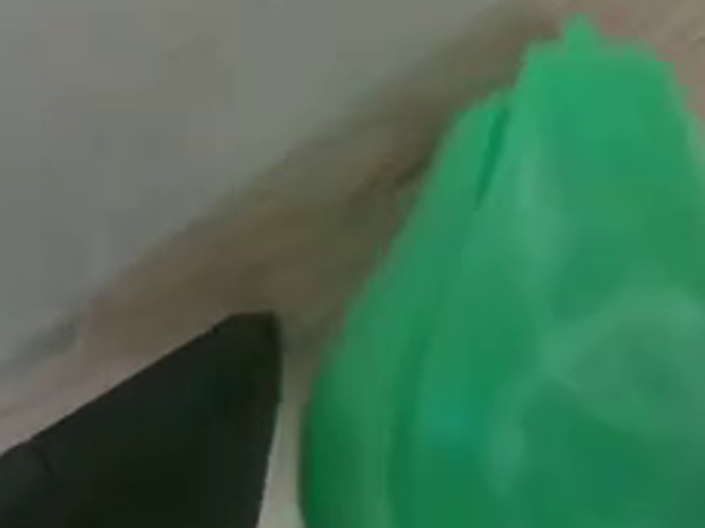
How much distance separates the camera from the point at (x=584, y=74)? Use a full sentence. The point at (x=584, y=74) lies at roughly 9.0 cm from the camera.
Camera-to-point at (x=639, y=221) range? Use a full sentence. Looking through the camera, the point at (x=639, y=221) is about 8.6 cm away.
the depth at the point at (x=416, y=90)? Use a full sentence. Seen from the camera, the point at (x=416, y=90) lies at a depth of 10.2 cm.
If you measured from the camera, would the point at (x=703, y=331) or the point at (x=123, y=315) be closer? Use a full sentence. Between the point at (x=123, y=315) and the point at (x=703, y=331), the nearer to the camera turns out to be the point at (x=703, y=331).
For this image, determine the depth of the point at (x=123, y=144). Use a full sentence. Along the camera's viewing axis, the point at (x=123, y=144) is 9.6 cm out.
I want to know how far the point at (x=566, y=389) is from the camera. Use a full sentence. As far as I can tell, the point at (x=566, y=389) is 8.3 cm from the camera.
